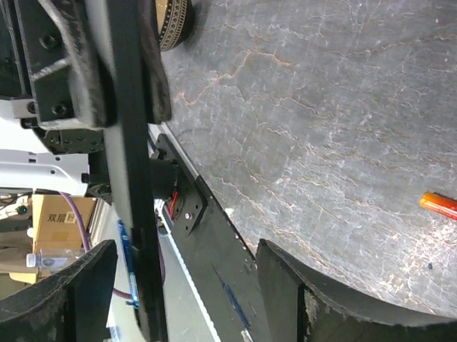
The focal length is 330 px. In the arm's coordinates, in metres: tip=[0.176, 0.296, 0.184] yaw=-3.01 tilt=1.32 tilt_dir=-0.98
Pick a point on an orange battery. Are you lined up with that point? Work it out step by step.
Orange battery: pixel (442, 204)
Spot straight below the gripper: (396, 248)
Offset right in the image: about 0.036 m
Offset up in the image: about 0.027 m
Image right, in the arm's axes = (cos(yaw), sin(yaw)) = (cos(-3.01), sin(-3.01)) = (-0.991, -0.131)
Image up, in the arm's axes = (-sin(yaw), cos(yaw)) = (0.131, -0.991)
Move = offset right * image right + offset up * image up = 0.036 * (-0.991, -0.131) + 0.027 * (0.131, -0.991) = (-0.032, -0.031) m
New position = tip + move = (0.176, 0.296) + (-0.032, -0.031) = (0.144, 0.265) m
Distance to move = sqrt((-0.032)^2 + (-0.031)^2) = 0.045 m
Lined up (within 0.02 m)? 0.045 >= 0.02, so no
